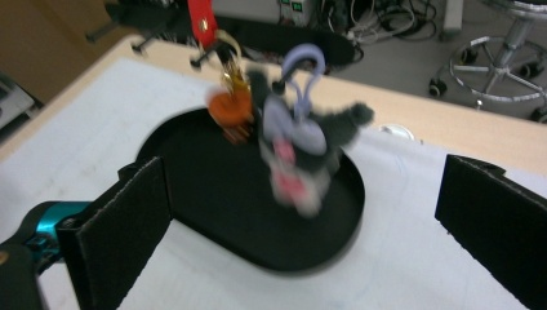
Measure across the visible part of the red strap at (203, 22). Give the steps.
Physical size ~ 1.6 cm
Edges: (193, 24), (215, 20)
Apparent size = sqrt((215 - 193)**2 + (24 - 20)**2) = 22 px
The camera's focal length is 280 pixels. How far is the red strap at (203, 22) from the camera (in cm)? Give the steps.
Depth = focal length * physical size / apparent size = 280 * 1.6 / 22 = 20.4 cm
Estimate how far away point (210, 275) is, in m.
0.29
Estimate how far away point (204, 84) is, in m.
0.46
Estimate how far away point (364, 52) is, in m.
1.34
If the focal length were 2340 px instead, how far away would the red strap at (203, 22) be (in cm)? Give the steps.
Depth = focal length * physical size / apparent size = 2340 * 1.6 / 22 = 170.2 cm
